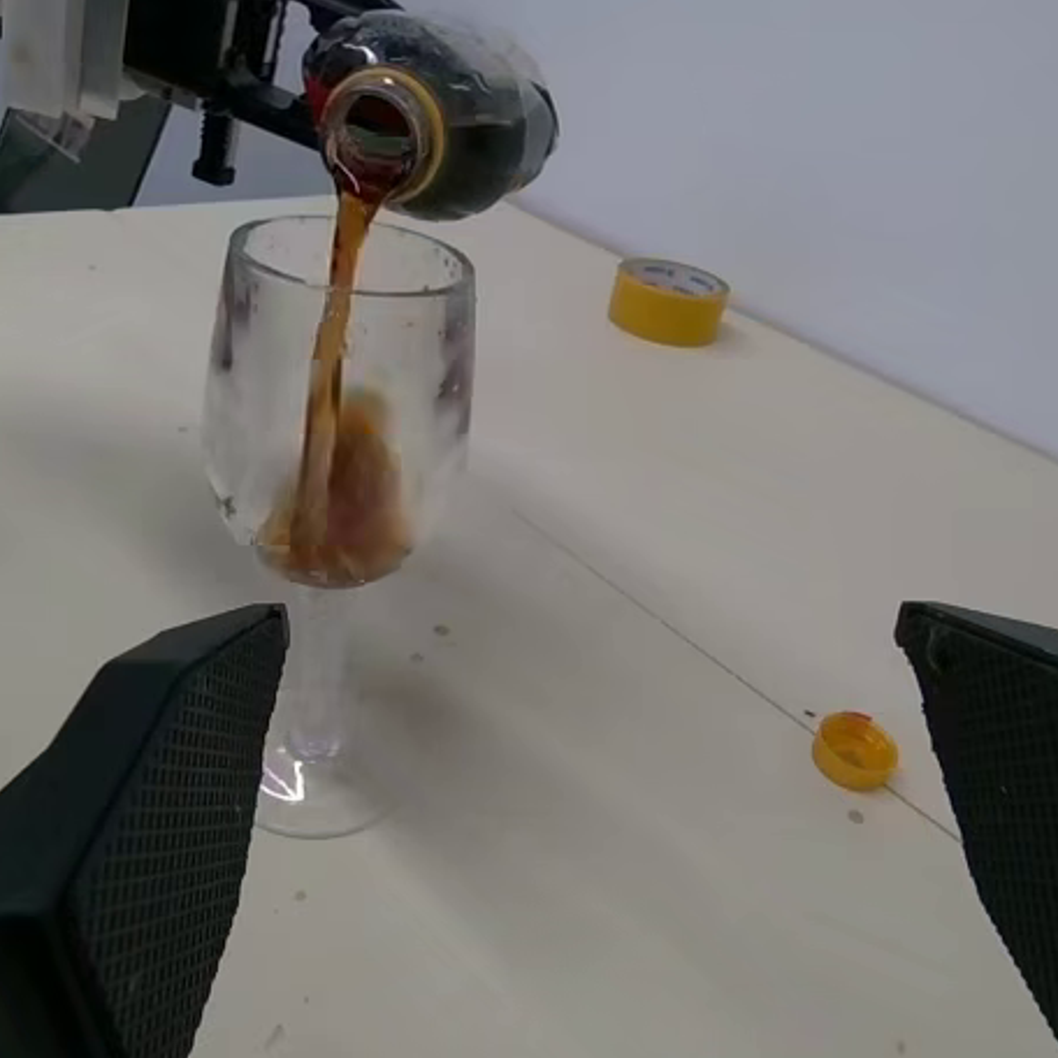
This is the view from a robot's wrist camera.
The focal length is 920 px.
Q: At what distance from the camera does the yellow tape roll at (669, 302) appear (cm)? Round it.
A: 67 cm.
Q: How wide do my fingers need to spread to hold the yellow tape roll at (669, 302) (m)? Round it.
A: 0.08 m.
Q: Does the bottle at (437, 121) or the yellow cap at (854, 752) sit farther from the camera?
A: The yellow cap.
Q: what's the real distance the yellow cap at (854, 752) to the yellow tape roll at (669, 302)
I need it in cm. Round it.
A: 42 cm.
